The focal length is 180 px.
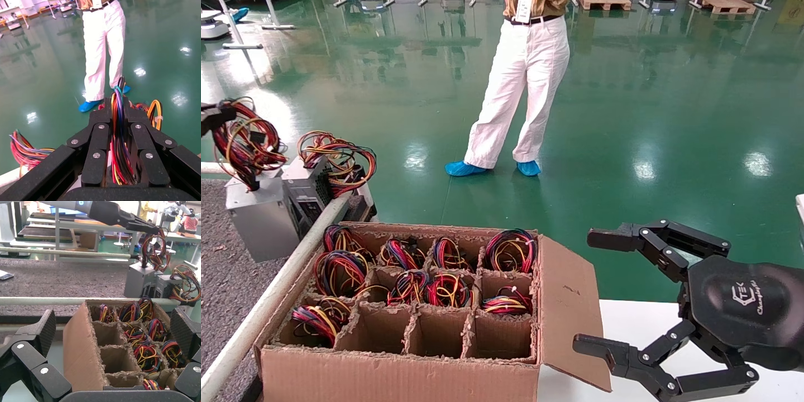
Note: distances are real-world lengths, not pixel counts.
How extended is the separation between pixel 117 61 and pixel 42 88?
130.5 centimetres

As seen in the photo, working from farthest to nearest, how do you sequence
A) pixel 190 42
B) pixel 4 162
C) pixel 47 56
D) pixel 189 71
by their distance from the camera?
pixel 47 56 → pixel 190 42 → pixel 189 71 → pixel 4 162

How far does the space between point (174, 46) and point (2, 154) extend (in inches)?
101.50

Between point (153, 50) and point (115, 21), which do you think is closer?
point (115, 21)

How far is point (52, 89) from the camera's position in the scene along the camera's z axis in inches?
101.19

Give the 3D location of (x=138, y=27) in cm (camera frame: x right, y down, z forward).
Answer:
(75.0, -141.5, 353.2)

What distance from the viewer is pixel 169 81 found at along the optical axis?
80.00 inches

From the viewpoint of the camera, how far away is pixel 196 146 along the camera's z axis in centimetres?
135.8

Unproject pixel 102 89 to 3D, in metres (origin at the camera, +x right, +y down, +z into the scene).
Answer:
(0.018, -0.115, 1.991)

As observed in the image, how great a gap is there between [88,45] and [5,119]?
4.664ft

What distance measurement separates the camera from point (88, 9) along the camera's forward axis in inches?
62.00

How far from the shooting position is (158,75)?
2180mm

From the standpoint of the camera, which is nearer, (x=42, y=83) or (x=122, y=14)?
(x=122, y=14)

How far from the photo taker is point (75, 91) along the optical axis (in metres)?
2.39

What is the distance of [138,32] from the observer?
10.981ft

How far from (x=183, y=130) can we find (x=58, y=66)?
2.29m

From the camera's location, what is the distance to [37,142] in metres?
1.85

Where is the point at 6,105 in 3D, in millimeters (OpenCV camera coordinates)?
(-1287, 67, 2544)

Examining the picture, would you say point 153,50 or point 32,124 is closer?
point 32,124

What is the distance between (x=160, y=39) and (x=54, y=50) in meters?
2.10

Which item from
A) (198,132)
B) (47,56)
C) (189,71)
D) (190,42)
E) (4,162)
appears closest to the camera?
(198,132)

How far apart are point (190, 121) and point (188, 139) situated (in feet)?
0.67

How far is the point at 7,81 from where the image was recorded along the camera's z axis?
3.12m
